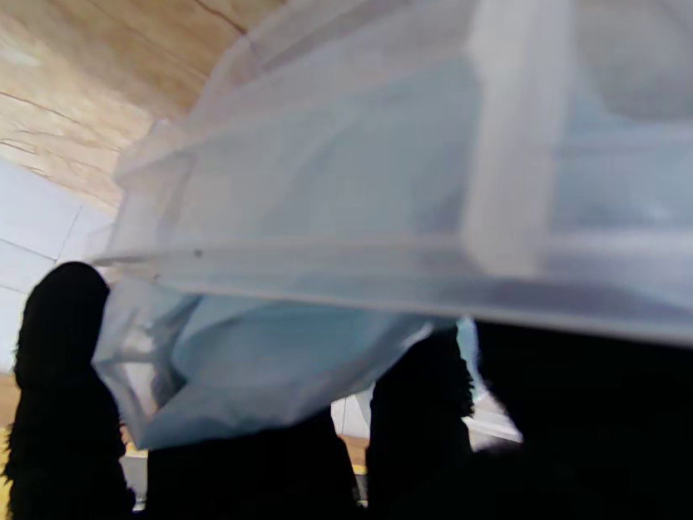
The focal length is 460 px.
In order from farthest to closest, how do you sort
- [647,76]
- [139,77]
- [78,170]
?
[78,170]
[139,77]
[647,76]

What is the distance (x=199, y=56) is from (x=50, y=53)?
5.5 cm

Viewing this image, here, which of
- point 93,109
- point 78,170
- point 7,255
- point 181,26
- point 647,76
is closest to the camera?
point 647,76

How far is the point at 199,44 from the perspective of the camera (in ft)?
0.38

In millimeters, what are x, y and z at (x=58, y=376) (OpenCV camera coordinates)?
(-63, 26, 92)

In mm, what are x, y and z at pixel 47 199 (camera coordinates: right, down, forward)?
(-187, -38, 261)

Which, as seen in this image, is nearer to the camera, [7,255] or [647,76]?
[647,76]

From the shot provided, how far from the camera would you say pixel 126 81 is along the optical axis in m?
0.14

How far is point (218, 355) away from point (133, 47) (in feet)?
0.30

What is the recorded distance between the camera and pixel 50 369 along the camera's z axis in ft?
0.30

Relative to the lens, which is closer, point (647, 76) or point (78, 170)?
point (647, 76)

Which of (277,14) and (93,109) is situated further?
(93,109)

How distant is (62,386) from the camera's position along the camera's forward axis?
92 mm

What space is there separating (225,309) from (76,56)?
9.9 centimetres

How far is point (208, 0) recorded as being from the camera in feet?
0.34

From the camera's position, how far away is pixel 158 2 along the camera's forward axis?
0.11 meters

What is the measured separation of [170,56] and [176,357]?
84mm

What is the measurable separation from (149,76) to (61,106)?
52mm

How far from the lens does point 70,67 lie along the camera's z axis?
0.14 m

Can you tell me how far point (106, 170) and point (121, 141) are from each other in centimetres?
4.4

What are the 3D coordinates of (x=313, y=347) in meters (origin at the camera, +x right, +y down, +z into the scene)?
(-0.007, 0.019, 0.097)

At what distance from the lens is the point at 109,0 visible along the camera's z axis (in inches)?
4.24

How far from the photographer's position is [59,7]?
0.11 m
